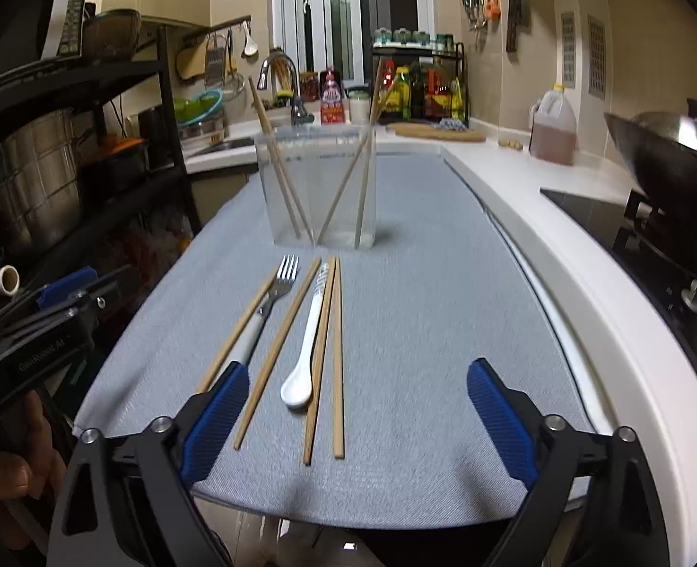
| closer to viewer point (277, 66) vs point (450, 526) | point (450, 526) |
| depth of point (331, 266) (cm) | 34 |
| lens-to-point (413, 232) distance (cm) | 40 |
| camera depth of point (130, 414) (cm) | 18 |
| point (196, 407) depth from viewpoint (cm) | 8 |
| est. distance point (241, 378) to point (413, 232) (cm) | 34 |
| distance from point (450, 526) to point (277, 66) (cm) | 156 |
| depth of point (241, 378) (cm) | 10 |
